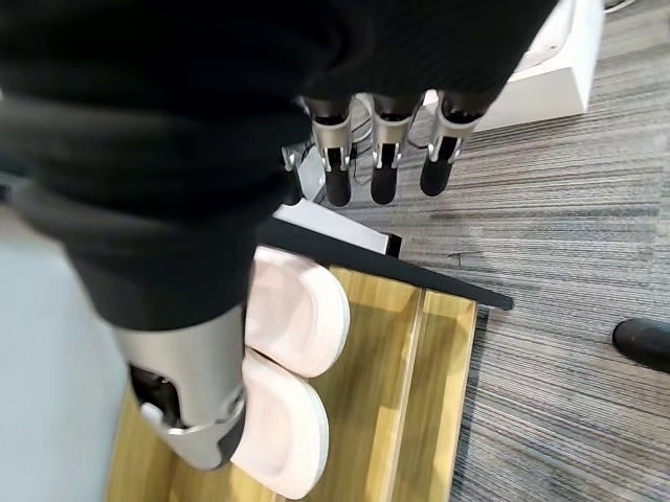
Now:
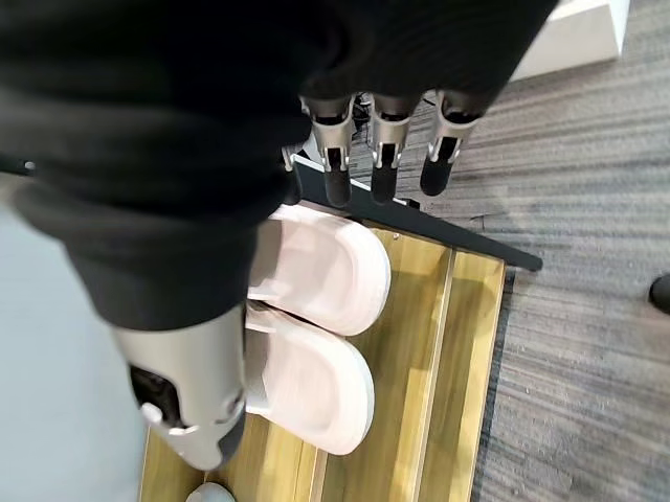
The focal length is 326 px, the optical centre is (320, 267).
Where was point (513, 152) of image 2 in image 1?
[486, 195]
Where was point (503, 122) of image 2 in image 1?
[479, 167]
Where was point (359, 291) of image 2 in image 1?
[319, 334]
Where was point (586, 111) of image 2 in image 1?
[553, 161]
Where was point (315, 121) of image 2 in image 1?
on the gripper
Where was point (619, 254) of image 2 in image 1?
[584, 298]
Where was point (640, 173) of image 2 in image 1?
[603, 221]
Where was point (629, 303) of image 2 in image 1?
[594, 346]
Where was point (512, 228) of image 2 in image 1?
[486, 267]
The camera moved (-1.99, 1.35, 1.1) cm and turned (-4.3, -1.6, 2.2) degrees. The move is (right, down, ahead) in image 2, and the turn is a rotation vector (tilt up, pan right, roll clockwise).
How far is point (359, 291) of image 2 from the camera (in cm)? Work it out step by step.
Same point in image 1: (319, 334)
Lens distortion: small
With the camera's turn undone = (319, 334) rotated by (4.3, 1.6, -2.2) degrees = (330, 309)
Shift in x = 330 - 359 = -29 px
Pixels from centre = 330 - 320 = 10 px
Depth = (focal length * move right - pixels from centre * move ahead) / shift = (326 * (-1.99) - 10 * 1.1) / (-29) = (-648.74 - 11) / (-29) = -659.74 / (-29) = 22.7 cm
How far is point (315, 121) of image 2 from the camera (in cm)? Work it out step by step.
Same point in image 1: it moves with the camera, so can't triangulate
Depth by eye ≈ 12.4 cm
